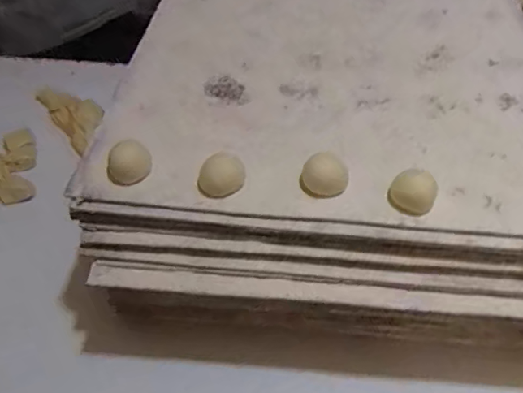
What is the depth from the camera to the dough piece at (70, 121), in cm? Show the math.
Opposite edges: (37, 91), (84, 152)
Actual size across the line of sight: about 14.8 cm
Size in the image = sqrt((84 - 37)^2 + (152 - 91)^2) = 77 px
Focal length: about 500 px
Distance = focal length * actual size / size in the image = 500 * 14.8 / 77 = 96.1 cm
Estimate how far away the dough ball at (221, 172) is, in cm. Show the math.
Opposite edges: (198, 175), (245, 175)
Actual size across the line of sight: about 5.1 cm
Size in the image = 245 - 198 = 47 px
Distance = focal length * actual size / size in the image = 500 * 5.1 / 47 = 54.3 cm
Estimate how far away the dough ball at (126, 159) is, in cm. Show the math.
Opposite edges: (129, 139), (129, 185)
Actual size across the line of sight: about 5.2 cm
Size in the image = 185 - 139 = 46 px
Distance = focal length * actual size / size in the image = 500 * 5.2 / 46 = 56.5 cm
